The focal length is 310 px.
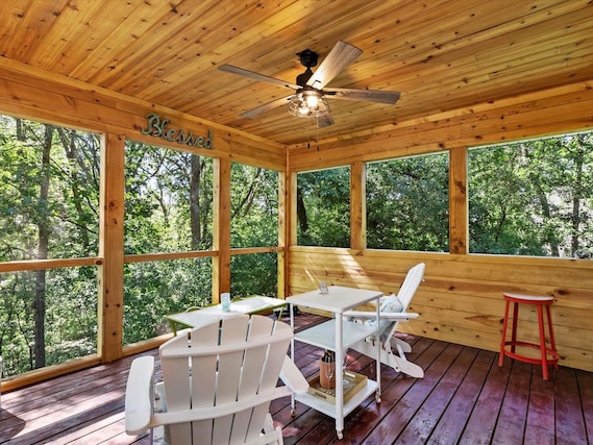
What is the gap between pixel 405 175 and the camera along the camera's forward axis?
4.58 meters

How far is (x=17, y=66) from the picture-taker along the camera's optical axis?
2738mm

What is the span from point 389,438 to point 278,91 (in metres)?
3.09

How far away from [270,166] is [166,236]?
74.5 inches

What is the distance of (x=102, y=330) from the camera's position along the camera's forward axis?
321cm

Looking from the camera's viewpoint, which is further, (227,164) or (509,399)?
(227,164)

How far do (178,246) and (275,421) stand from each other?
10.9 feet

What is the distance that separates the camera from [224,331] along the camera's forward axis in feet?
4.01

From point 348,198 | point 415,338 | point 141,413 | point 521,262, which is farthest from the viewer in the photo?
point 348,198

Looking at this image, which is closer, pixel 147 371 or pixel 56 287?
pixel 147 371

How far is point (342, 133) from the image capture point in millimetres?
4576

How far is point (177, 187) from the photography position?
16.4ft

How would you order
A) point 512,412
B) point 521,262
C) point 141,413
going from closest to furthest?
point 141,413
point 512,412
point 521,262

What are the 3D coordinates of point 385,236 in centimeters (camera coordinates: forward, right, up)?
(448, 129, -19)

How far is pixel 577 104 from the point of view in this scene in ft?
9.46

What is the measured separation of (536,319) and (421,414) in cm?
180

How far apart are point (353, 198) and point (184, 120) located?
8.03ft

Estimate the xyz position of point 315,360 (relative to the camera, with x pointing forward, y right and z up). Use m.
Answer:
(3.19, 0.20, -1.40)

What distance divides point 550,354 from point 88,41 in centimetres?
483

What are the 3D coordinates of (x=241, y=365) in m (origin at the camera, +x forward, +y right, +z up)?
(1.27, -0.22, -0.57)

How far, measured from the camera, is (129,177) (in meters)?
4.58

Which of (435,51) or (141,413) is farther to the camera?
(435,51)

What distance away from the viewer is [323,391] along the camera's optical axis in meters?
2.18
